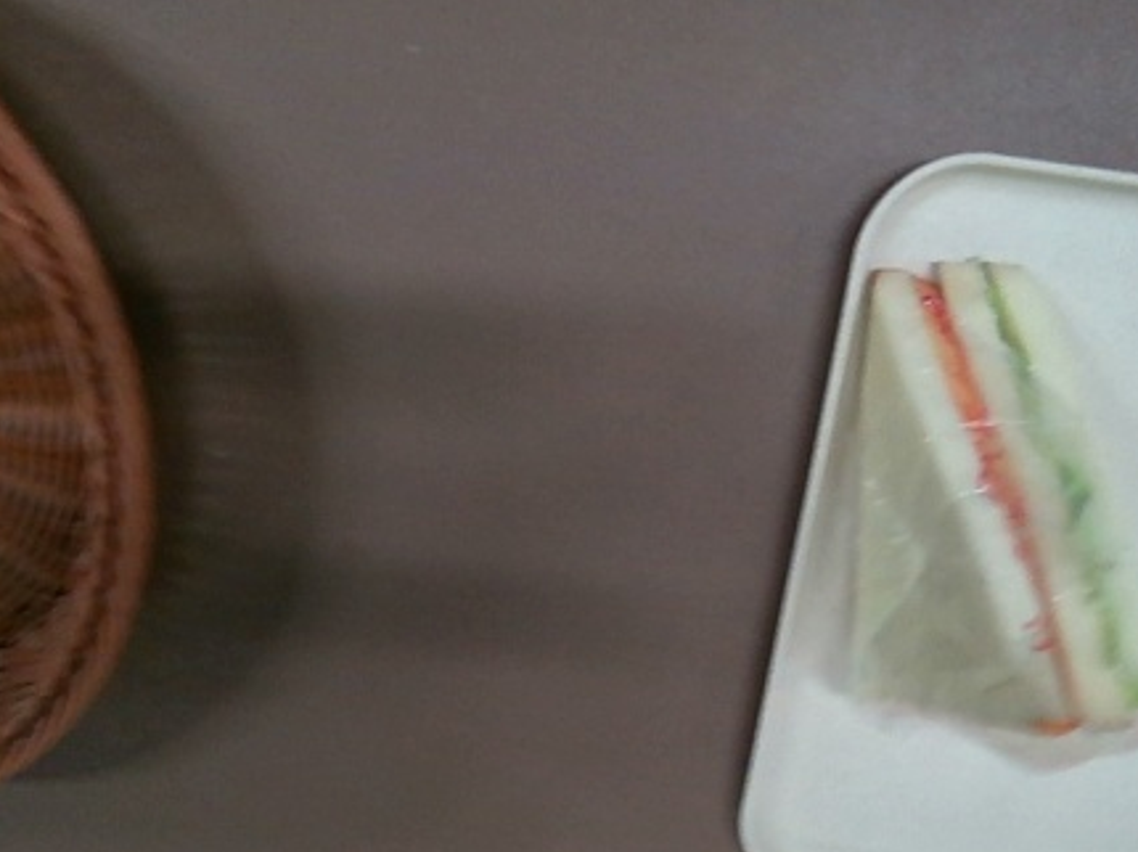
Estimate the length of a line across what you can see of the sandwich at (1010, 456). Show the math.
Physical size ≈ 13.8 cm
Edge pixels: (1010, 265), (1010, 728)
Size in the image = 728 - 265 = 463 px
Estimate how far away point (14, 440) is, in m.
0.356
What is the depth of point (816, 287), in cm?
32.1
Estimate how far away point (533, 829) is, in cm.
39.5
